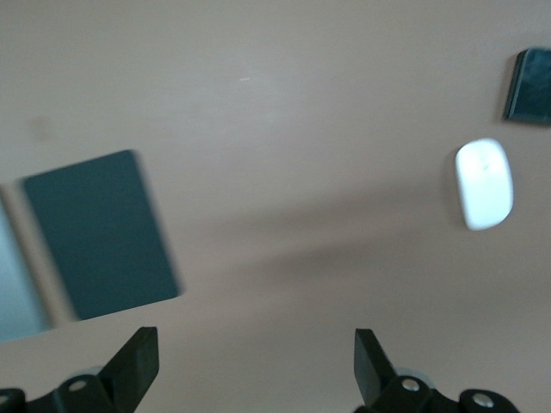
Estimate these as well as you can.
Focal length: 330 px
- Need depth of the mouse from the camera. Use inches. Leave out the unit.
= 16.3
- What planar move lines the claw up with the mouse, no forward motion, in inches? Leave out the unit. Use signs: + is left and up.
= [-10.6, 3.0]
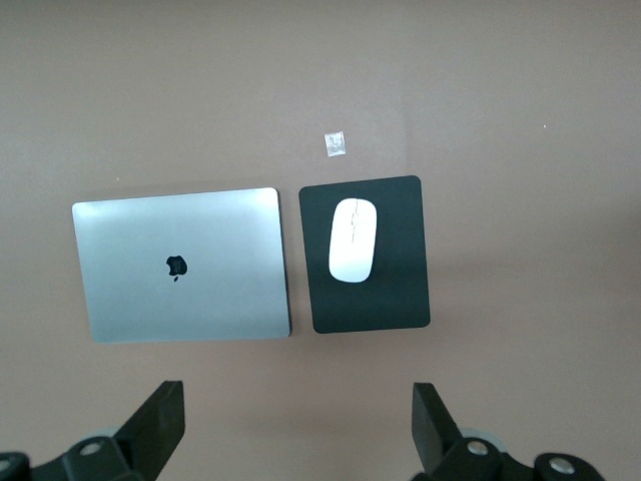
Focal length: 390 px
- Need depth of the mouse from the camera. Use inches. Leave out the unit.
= 20.0
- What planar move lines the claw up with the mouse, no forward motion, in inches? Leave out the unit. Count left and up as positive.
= [-1.9, 1.5]
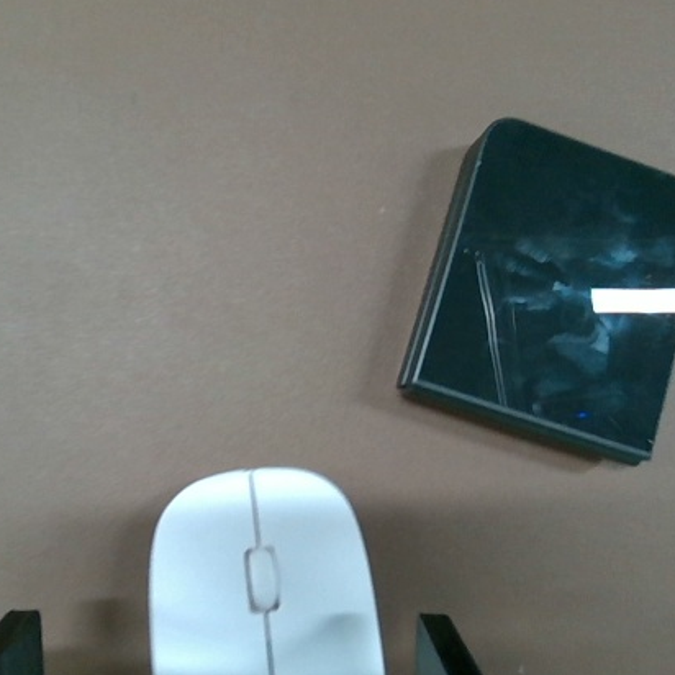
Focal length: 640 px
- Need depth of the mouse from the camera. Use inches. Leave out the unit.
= 6.1
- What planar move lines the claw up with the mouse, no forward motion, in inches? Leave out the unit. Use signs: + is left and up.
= [-0.3, 0.3]
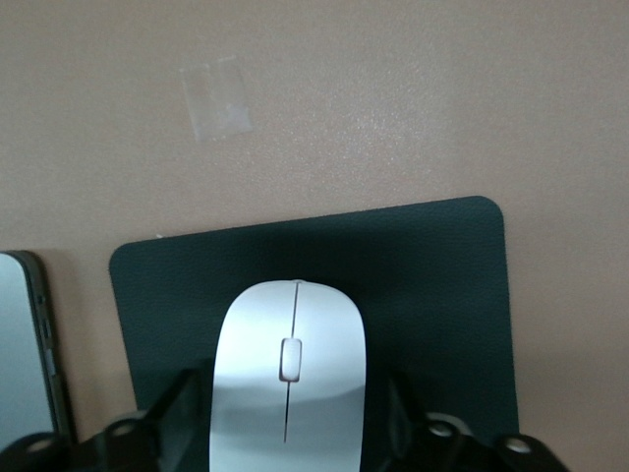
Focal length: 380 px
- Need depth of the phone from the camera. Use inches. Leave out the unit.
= 6.1
